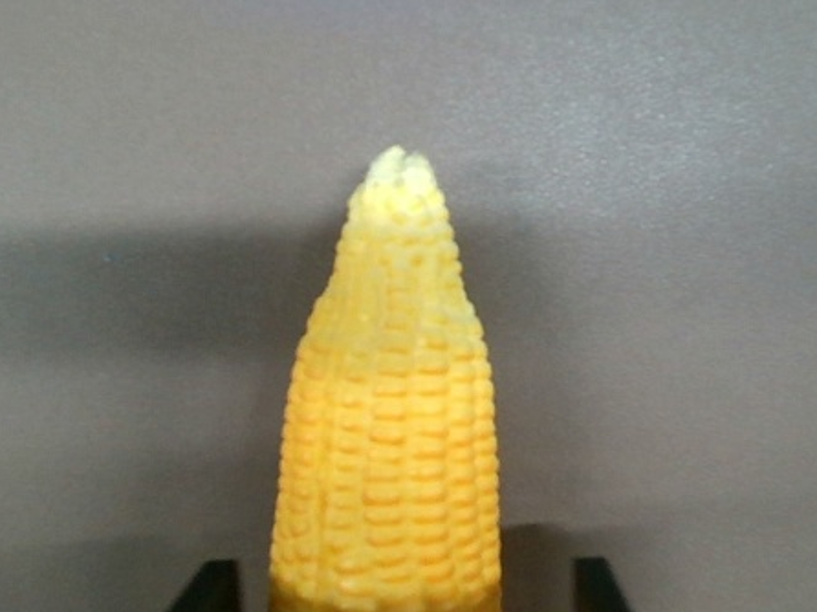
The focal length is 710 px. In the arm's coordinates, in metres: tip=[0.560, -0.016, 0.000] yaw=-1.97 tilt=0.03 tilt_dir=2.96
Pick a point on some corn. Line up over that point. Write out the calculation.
Corn: at (389, 464)
Spot straight below the gripper: (408, 579)
Error right in the picture ≈ -0.001 m
Error up in the picture ≈ 0.040 m
Picture right, in the arm's axes = (cos(yaw), sin(yaw)) = (cos(-1.97), sin(-1.97)) = (-0.389, -0.921)
Picture up, in the arm's axes = (-sin(yaw), cos(yaw)) = (0.921, -0.389)
Move = error right × picture right + error up × picture up = -0.001 × (-0.389, -0.921) + 0.040 × (0.921, -0.389) = (0.037, -0.015) m
Target = tip + move = (0.560, -0.016) + (0.037, -0.015) = (0.597, -0.031) m
Distance to move = √(0.037² + (-0.015)²) = 0.040 m
Lined up before the move (within 0.02 m)? 0.040 ≥ 0.02, so no
